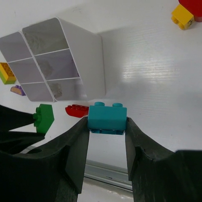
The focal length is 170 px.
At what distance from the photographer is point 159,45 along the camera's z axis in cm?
31.0

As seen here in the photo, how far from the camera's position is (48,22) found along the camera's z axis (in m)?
0.282

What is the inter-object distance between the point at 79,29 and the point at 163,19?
6.24 inches

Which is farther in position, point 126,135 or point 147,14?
point 147,14

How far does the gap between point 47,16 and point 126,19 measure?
0.239m

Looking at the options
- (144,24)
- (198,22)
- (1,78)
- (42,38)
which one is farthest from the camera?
(1,78)

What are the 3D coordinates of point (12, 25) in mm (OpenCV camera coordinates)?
(-282, -243, 544)

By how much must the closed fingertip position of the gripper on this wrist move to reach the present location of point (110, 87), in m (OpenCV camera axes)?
(0.018, -0.049, 0.232)

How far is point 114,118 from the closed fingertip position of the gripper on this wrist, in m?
0.017

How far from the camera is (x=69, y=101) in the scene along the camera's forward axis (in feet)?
1.501

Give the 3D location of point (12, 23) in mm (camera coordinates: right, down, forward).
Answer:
(-280, -247, 542)

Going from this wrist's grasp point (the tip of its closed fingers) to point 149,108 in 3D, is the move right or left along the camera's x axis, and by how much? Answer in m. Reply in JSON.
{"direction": "right", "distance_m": 0.095}

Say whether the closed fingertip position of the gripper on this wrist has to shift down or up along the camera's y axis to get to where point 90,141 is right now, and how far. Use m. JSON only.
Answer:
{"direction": "down", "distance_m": 0.089}

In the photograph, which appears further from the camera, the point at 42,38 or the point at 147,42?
the point at 42,38

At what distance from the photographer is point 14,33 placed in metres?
0.330

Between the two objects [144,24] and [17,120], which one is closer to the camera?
[17,120]

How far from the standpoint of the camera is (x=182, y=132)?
30.8 cm

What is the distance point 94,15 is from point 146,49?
0.151 metres

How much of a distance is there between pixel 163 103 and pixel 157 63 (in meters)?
0.080

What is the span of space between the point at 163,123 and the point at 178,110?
0.040 m

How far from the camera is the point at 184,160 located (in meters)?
0.032

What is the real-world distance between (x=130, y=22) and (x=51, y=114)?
240mm

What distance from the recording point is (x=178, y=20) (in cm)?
25.8

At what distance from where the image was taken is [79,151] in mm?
105

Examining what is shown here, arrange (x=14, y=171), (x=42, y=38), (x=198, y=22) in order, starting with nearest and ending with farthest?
(x=14, y=171), (x=198, y=22), (x=42, y=38)

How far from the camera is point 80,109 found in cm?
40.5

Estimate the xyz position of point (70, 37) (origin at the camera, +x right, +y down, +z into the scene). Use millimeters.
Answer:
(-52, -109, 284)
